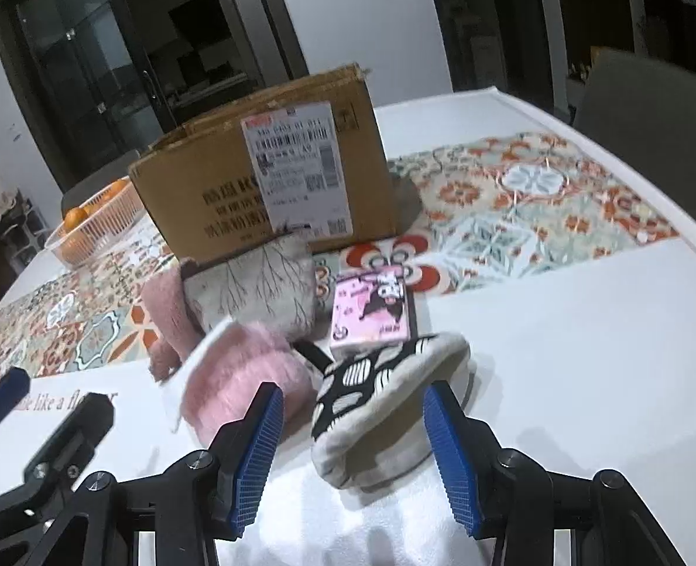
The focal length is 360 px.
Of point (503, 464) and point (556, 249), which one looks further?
point (556, 249)

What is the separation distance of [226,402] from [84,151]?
2178 millimetres

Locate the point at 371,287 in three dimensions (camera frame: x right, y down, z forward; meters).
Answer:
(0.016, 0.004, 0.254)

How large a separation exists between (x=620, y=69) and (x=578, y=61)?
2.220m

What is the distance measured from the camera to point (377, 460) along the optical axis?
6.48 inches

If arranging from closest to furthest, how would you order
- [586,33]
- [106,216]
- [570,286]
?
[570,286] → [106,216] → [586,33]

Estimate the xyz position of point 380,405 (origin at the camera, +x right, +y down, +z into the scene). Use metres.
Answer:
(0.015, 0.056, 0.158)

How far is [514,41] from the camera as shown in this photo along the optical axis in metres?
2.506

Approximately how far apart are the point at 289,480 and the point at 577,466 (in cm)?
16.6

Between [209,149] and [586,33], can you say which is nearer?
[209,149]

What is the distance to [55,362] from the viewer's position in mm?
359

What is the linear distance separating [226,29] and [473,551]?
4.029 meters

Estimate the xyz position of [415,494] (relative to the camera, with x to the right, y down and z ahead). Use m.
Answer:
(0.036, 0.112, 0.166)

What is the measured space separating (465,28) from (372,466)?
385.3 centimetres

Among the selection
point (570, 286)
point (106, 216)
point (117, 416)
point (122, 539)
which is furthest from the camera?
point (106, 216)

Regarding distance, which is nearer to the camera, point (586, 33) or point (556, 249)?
point (556, 249)

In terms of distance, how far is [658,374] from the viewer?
0.162m

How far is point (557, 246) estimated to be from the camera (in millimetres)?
272

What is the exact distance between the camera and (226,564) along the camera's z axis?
154 millimetres

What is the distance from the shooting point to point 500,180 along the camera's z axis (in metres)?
0.374

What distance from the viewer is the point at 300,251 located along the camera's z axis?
0.852 feet

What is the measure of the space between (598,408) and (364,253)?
23.7 cm

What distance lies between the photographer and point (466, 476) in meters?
0.072
